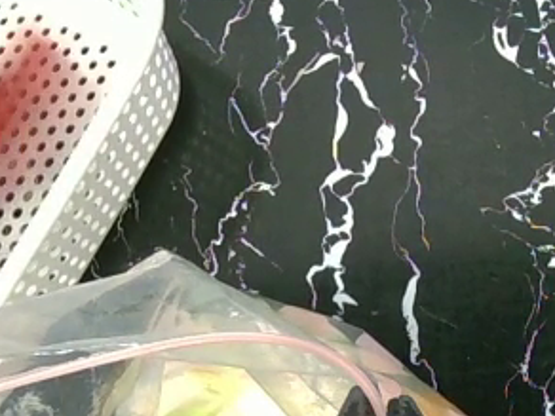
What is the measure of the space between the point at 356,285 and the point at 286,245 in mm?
48

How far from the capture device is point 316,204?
431 millimetres

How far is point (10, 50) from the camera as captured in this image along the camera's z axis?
51.7 cm

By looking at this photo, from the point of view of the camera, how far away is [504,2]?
0.439 metres

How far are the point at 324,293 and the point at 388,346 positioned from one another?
4.7cm

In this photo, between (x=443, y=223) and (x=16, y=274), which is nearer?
(x=16, y=274)

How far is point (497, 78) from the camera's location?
0.425 metres

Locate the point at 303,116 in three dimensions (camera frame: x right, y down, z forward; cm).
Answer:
(1.6, -5.3, 45.1)

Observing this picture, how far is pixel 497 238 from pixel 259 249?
13.4 cm

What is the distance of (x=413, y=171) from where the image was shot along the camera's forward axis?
42.0 cm

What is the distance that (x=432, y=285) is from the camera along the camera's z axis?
1.298ft

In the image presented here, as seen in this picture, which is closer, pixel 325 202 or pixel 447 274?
pixel 447 274

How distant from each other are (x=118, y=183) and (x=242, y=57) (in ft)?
0.368

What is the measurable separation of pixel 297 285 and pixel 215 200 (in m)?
0.073

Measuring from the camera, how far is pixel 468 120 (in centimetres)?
42.1

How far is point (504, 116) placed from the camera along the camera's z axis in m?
0.416

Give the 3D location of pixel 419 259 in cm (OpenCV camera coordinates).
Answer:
(7.7, 2.8, 40.3)

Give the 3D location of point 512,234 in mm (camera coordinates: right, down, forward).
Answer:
(127, 14, 392)

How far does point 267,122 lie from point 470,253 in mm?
145

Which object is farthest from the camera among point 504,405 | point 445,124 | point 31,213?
point 31,213

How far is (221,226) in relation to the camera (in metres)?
0.443

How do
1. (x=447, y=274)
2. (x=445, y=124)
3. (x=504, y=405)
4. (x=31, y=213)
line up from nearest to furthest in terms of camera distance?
(x=504, y=405), (x=447, y=274), (x=445, y=124), (x=31, y=213)

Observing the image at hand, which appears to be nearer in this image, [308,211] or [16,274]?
[16,274]
